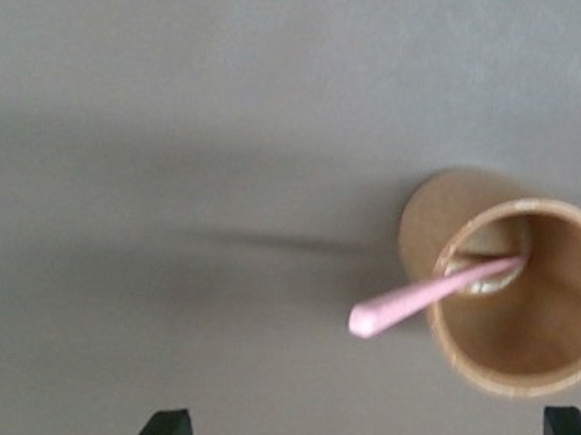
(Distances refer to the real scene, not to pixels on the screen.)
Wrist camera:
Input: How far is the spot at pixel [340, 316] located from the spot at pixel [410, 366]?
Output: 5 cm
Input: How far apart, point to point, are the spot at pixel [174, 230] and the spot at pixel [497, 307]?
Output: 17 cm
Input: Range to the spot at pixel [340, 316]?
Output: 40 cm
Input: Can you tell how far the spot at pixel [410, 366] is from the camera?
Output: 40 cm
